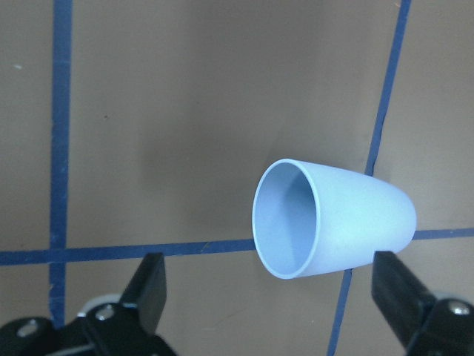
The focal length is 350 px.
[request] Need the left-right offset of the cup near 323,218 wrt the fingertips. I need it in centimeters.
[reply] Maybe 3.4 cm to the right.
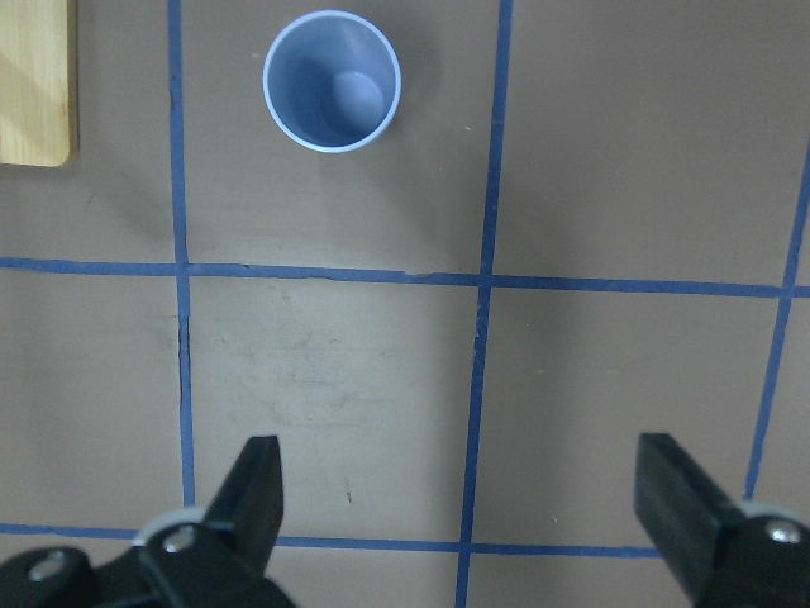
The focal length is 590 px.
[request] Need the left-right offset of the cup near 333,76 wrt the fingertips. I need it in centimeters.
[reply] Maybe 7.9 cm to the left.
